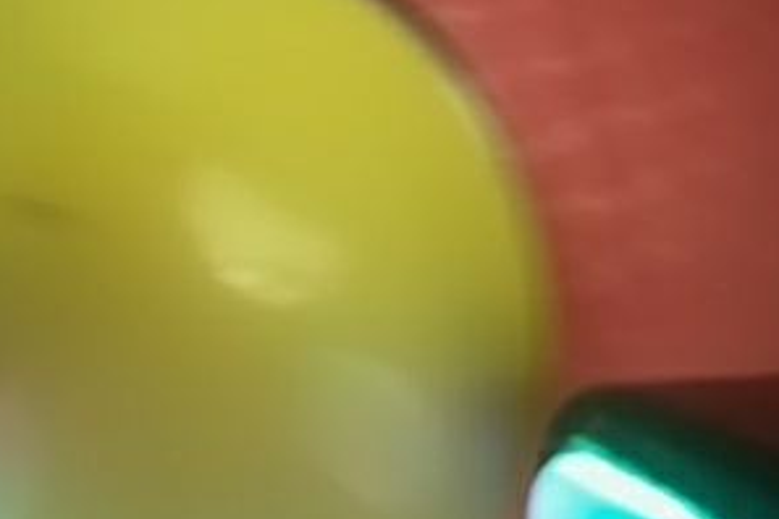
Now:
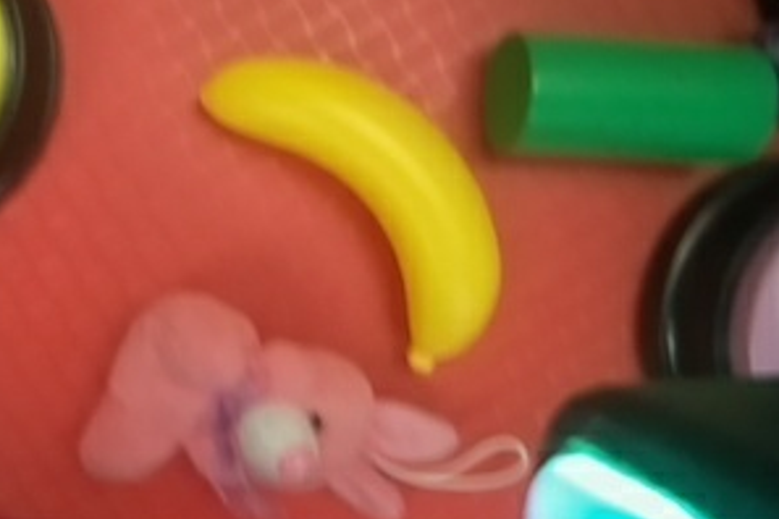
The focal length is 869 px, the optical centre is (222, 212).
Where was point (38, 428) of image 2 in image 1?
out of view
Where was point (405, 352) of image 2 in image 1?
out of view
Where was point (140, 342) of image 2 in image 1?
out of view
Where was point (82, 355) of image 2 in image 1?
out of view
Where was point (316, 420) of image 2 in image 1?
out of view
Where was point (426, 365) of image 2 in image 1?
out of view
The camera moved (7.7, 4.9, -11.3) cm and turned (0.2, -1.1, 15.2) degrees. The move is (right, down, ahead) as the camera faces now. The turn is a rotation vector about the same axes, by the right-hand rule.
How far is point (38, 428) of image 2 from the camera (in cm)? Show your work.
Match in image 1: out of view, so can't triangulate
Estimated depth: about 21.8 cm
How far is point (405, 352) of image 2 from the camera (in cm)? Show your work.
Match in image 1: out of view, so can't triangulate
Estimated depth: about 22.0 cm
